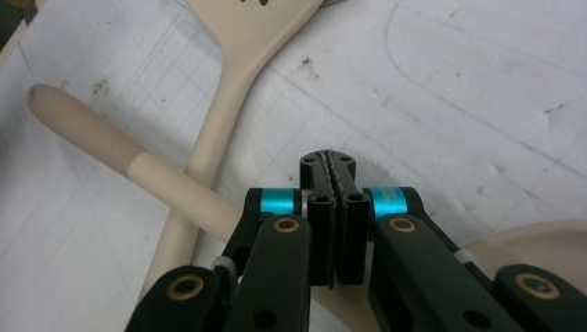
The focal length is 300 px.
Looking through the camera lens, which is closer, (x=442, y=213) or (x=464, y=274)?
(x=464, y=274)

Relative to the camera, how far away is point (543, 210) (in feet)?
0.270

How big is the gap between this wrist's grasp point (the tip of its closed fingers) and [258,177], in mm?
28

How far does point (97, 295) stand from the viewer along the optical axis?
0.504 ft

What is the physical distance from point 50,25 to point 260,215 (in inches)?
12.60

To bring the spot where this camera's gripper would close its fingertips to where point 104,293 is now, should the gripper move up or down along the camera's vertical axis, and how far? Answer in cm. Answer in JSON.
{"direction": "down", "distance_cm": 5.9}

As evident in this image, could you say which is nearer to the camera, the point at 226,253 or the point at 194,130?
the point at 226,253

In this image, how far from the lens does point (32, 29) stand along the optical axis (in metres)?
0.289

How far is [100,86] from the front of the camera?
20.6 cm

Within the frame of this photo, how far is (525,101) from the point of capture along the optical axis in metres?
0.091

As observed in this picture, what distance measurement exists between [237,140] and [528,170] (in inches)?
4.25

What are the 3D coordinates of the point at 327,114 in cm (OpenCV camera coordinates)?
(1.3, -2.0, 12.1)

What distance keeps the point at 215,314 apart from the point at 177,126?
12.7cm

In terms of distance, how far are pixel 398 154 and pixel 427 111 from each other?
1.8cm

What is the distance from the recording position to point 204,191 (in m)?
0.106

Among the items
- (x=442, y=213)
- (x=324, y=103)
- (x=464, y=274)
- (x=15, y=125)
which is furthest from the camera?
(x=15, y=125)

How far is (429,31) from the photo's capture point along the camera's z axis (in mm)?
111

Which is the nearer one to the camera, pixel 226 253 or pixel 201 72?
pixel 226 253

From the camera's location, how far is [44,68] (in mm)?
254

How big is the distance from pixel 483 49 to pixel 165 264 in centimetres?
13.1

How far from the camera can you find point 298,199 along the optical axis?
0.270ft

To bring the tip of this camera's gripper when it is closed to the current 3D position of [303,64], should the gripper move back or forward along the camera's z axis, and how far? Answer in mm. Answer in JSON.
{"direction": "forward", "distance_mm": 20}

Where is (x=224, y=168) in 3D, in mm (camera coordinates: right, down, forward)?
(-31, 1, 137)

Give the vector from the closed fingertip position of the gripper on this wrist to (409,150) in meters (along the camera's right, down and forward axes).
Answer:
(0.031, -0.012, -0.009)

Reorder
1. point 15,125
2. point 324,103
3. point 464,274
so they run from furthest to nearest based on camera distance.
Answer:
1. point 15,125
2. point 324,103
3. point 464,274

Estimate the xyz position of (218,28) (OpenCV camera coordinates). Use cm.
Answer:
(-3.8, -6.8, 15.0)
